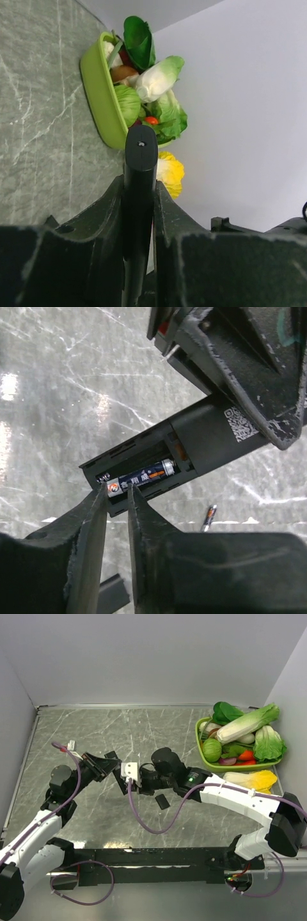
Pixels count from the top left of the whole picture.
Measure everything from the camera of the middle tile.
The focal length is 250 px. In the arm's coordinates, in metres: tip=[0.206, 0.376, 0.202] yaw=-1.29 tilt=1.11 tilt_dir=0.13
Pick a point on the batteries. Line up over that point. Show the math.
Batteries: pixel (142, 478)
Spot straight below the gripper: (117, 490)
Error right in the image ≈ 0.011 m
Error up in the image ≈ 0.005 m
Image right, in the arm's axes = (cos(yaw), sin(yaw)) = (cos(-1.29), sin(-1.29)) = (0.277, -0.961)
Image up, in the arm's axes = (-sin(yaw), cos(yaw)) = (0.961, 0.277)
Move = error right × image right + error up × image up = 0.011 × (0.277, -0.961) + 0.005 × (0.961, 0.277) = (0.008, -0.009) m
New position = tip + move = (0.206, 0.376) + (0.008, -0.009) = (0.214, 0.367) m
Distance to move = √(0.008² + (-0.009)²) = 0.012 m
Lined up before moving (within 0.02 m)? 0.012 < 0.02, so yes
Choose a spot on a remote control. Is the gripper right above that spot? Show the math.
Remote control: pixel (217, 431)
Spot straight below the gripper: (117, 490)
Error right in the image ≈ 0.046 m
Error up in the image ≈ 0.028 m
Image right, in the arm's axes = (cos(yaw), sin(yaw)) = (cos(-1.29), sin(-1.29)) = (0.277, -0.961)
Image up, in the arm's axes = (-sin(yaw), cos(yaw)) = (0.961, 0.277)
Move = error right × image right + error up × image up = 0.046 × (0.277, -0.961) + 0.028 × (0.961, 0.277) = (0.040, -0.036) m
New position = tip + move = (0.206, 0.376) + (0.040, -0.036) = (0.246, 0.340) m
Distance to move = √(0.040² + (-0.036)²) = 0.054 m
Lined up (within 0.02 m)? 0.054 ≥ 0.02, so no
